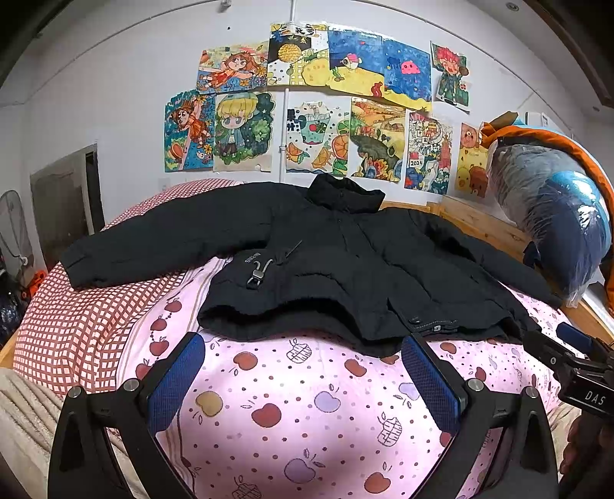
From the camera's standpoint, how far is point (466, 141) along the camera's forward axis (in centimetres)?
86.8

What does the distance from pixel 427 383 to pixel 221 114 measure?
3.478 ft

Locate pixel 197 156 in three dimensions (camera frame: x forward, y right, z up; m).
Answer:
(0.860, -0.454, 0.469)

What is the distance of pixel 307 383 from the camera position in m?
0.148

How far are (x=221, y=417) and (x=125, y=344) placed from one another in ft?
0.357

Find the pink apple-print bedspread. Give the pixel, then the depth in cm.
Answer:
(307, 403), 13.4 cm

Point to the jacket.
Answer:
(345, 269)

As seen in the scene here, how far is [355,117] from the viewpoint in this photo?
2.735ft

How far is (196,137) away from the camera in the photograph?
82.2 centimetres

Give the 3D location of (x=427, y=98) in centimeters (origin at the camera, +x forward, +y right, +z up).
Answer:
(78.0, 57.5, 78.0)

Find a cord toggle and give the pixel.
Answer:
[257, 274]

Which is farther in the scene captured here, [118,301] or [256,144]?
[256,144]

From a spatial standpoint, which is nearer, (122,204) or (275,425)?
(275,425)

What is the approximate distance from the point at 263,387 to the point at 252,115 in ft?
3.219

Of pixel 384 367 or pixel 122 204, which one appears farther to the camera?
pixel 122 204

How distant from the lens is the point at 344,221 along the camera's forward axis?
2.014 ft

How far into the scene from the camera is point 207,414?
117 mm

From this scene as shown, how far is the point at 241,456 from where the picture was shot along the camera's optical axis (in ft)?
0.323

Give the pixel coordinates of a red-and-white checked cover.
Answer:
(77, 326)

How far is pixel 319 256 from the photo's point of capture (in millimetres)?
233

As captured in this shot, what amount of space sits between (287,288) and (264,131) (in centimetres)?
88.3
